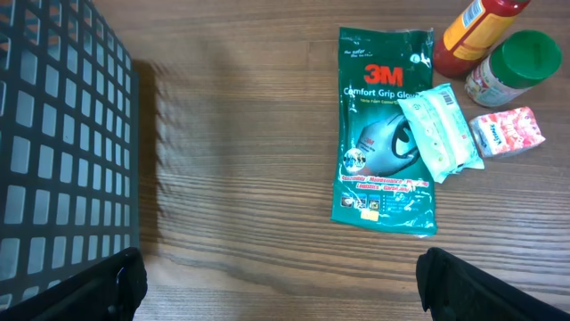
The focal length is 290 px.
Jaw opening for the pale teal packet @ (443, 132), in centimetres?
Around 7.3 centimetres
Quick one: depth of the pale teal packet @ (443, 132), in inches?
Around 14.6 inches
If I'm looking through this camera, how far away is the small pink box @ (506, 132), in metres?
Around 0.377 metres
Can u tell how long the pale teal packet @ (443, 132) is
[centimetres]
Around 11.4 centimetres
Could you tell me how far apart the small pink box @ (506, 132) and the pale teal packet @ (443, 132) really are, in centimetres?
Around 8.8 centimetres
